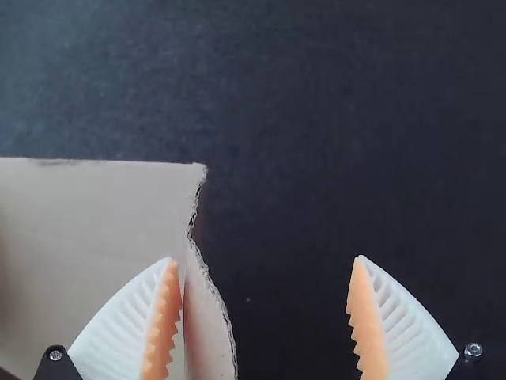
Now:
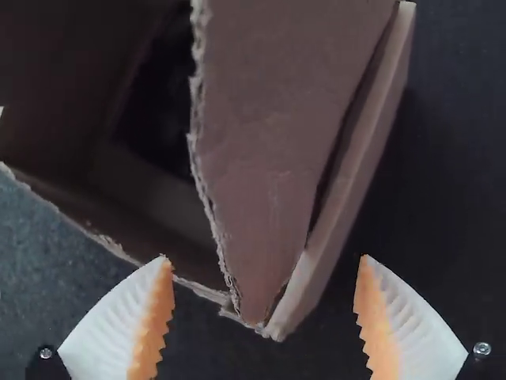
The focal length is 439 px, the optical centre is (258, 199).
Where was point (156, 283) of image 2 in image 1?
moved
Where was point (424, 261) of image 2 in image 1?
out of view
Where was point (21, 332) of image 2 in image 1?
out of view
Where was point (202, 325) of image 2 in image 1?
out of view
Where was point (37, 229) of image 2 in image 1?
out of view
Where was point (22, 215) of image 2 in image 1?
out of view
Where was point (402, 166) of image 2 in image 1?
out of view
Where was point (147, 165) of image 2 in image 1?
out of view
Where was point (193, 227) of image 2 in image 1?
out of view
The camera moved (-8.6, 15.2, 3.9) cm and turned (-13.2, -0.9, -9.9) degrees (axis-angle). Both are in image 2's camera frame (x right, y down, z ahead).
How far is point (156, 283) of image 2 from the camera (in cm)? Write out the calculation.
Same point in image 1: it moved, so can't triangulate
Depth ≈ 12.0 cm
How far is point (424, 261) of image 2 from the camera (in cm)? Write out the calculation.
Same point in image 1: out of view, so can't triangulate
Depth ≈ 20.6 cm
